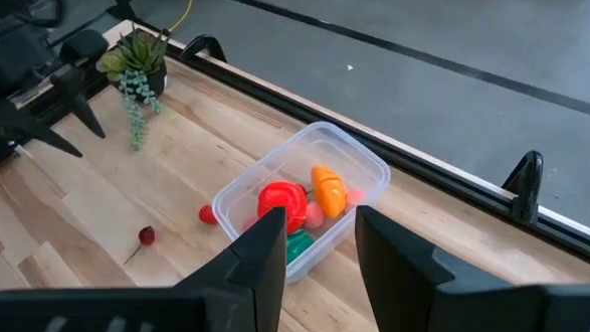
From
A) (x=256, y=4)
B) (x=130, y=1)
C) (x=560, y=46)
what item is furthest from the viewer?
(x=130, y=1)

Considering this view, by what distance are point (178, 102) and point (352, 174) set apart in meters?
0.350

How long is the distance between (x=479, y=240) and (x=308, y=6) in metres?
2.499

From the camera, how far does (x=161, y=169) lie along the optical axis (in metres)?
0.502

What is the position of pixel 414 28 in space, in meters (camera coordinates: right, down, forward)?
(0.798, -0.916, 2.161)

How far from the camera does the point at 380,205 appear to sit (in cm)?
41.8

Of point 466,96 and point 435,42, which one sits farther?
point 435,42

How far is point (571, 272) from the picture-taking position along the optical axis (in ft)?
1.135

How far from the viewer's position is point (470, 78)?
6.014ft

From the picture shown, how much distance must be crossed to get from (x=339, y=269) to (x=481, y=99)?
67.79 inches

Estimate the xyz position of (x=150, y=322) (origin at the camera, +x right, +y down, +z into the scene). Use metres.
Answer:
(-0.016, 0.017, 0.036)

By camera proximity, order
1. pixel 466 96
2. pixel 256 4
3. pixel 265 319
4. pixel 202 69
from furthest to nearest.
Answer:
pixel 256 4 → pixel 466 96 → pixel 202 69 → pixel 265 319

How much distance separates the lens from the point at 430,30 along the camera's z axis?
2.132m

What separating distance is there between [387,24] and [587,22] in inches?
46.19

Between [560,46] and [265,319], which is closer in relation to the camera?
[265,319]

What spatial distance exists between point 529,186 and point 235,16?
2.606 metres

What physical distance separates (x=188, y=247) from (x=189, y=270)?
0.097 feet

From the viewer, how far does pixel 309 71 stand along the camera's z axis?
6.669 feet

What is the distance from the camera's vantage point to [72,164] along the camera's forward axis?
535mm

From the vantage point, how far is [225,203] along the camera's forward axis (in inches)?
14.24

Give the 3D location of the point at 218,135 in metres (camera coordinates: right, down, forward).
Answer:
(-0.124, -0.050, 0.529)

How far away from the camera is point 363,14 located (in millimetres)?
2332

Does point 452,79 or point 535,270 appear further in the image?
point 452,79
